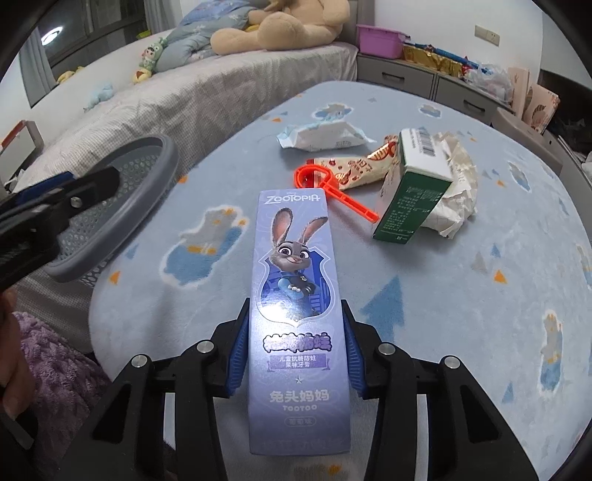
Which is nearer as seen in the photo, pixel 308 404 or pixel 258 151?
pixel 308 404

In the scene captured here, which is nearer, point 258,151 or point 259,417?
point 259,417

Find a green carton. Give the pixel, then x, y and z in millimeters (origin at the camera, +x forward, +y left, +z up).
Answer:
[414,200], at (120, -70, 28)

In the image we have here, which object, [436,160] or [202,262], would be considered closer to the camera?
[436,160]

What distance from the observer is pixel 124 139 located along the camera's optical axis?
1.152ft

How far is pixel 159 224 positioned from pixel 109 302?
92mm

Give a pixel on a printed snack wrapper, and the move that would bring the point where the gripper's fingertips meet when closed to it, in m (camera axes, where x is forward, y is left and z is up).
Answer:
(355, 168), offset (0.065, -0.053, 0.109)

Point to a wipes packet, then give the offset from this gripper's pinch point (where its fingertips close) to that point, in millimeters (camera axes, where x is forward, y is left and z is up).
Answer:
[326, 137], offset (97, -31, 157)

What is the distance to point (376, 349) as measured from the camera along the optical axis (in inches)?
2.96

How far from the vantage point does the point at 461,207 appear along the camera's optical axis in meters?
0.148

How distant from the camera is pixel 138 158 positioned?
0.309m

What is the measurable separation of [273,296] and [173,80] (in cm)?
70.6

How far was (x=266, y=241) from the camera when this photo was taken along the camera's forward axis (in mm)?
123

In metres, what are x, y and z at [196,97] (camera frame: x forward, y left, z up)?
(0.446, 0.255, 0.386)

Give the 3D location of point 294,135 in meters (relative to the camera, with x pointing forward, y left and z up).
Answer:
(0.213, 0.002, 0.115)

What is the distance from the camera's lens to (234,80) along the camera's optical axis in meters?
0.508

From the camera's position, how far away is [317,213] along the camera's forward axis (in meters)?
0.133

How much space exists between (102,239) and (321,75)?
1.017 meters

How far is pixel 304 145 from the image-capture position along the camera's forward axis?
223 mm

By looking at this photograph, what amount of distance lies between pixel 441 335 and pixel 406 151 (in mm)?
119

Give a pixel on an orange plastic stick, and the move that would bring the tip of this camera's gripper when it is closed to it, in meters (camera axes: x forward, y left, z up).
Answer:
(333,192), offset (0.051, -0.029, 0.081)

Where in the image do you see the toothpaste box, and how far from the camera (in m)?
(294, 307), 0.102 m
